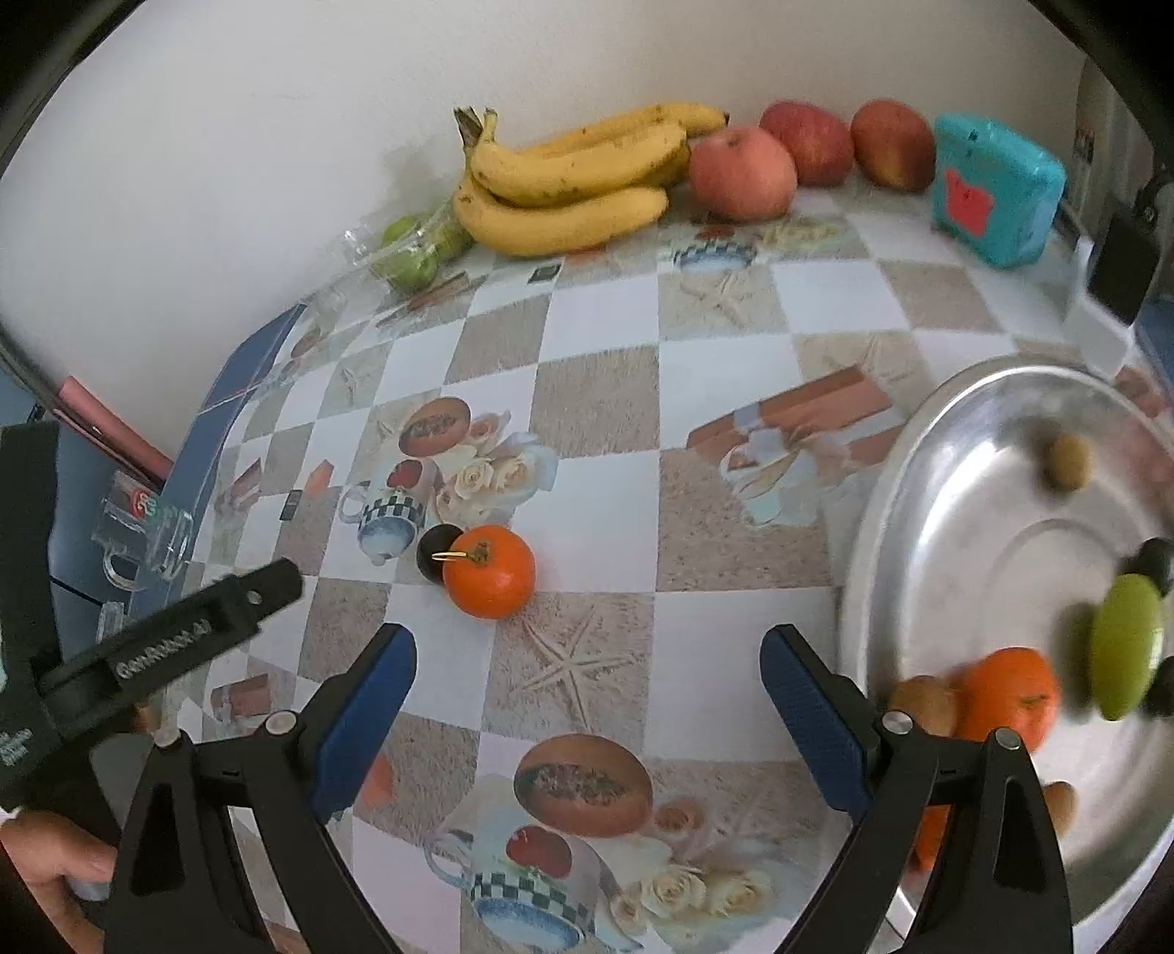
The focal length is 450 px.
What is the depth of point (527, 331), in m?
0.251
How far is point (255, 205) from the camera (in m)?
0.352
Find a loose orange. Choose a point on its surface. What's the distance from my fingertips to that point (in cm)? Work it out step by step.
Where the fingertips would meet: pixel (588, 628), depth ~ 12.9 cm
Loose orange: pixel (490, 571), depth ~ 15.9 cm
Forward = object depth - fingertip depth = 15.9 - 12.9 = 3.0 cm
Right of the fingertips ~ -3.5 cm
Down from the fingertips ~ -1.2 cm
Distance = sqrt(forward**2 + right**2 + down**2) = sqrt(3.0**2 + (-3.5)**2 + (-1.2)**2) = 4.8 cm
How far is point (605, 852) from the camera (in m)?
0.124
